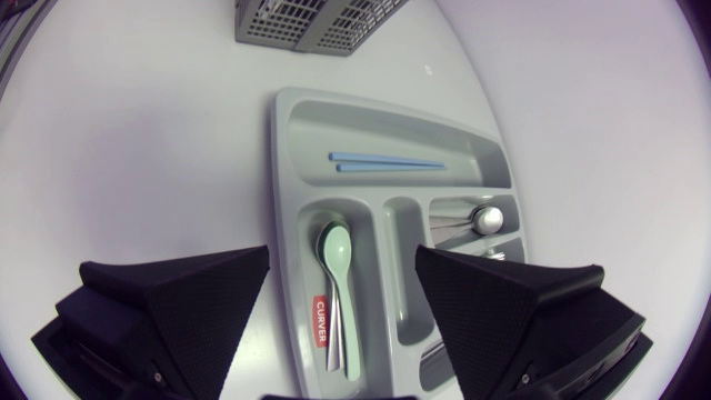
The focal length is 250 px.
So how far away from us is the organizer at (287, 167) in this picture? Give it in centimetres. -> 16.7
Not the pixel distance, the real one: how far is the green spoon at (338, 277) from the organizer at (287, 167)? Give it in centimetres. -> 9.2
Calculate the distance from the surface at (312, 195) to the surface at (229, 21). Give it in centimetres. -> 21.2
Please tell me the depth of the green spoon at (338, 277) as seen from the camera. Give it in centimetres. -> 18.7
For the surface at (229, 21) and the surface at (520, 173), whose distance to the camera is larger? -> surface at (520, 173)
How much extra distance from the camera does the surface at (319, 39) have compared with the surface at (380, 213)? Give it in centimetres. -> 4.0
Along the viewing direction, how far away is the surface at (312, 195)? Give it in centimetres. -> 16.9
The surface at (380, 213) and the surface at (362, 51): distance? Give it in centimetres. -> 23.6
